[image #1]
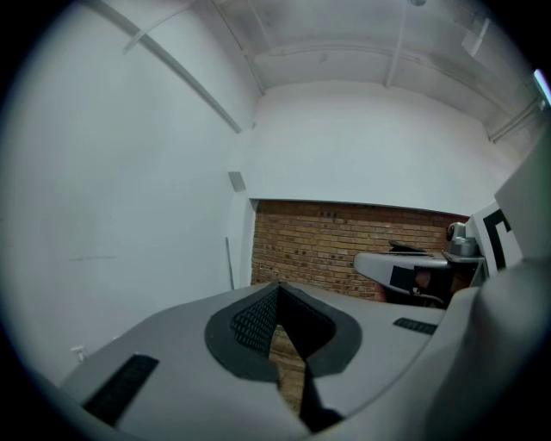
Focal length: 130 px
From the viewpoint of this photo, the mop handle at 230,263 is 4.1 feet away.
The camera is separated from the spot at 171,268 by 2.3 feet.
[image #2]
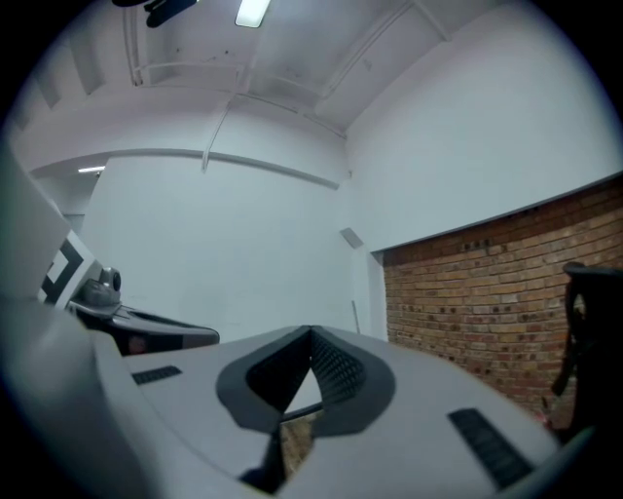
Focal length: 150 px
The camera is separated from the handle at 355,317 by 4.0 feet.
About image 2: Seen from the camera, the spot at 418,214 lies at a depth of 2.9 feet.
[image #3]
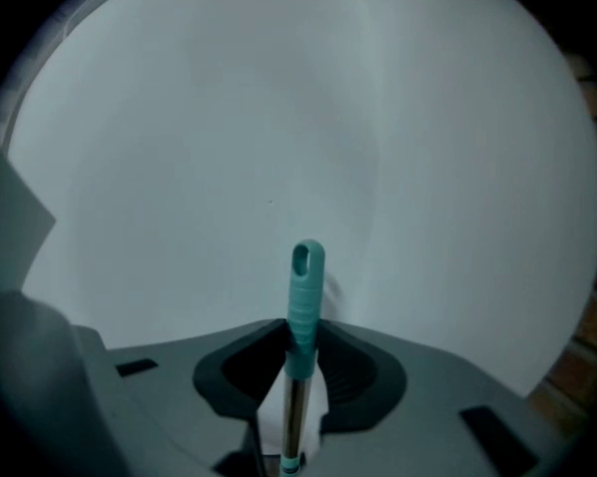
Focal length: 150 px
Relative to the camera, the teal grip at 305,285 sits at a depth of 0.3 feet.
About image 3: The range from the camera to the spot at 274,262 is 0.4 feet.
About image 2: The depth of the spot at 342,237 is 4.5 feet.
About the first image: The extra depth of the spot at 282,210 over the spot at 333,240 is 0.6 feet.
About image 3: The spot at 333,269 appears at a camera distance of 0.4 feet.
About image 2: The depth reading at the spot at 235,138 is 3.2 feet.
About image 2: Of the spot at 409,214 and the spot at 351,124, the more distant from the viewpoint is the spot at 351,124.
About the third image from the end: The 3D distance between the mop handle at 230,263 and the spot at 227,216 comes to 1.6 feet.
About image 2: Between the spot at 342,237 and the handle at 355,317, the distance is 2.5 feet.
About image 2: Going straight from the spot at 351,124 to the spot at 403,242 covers 5.5 feet.
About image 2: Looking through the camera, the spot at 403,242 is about 3.2 feet away.
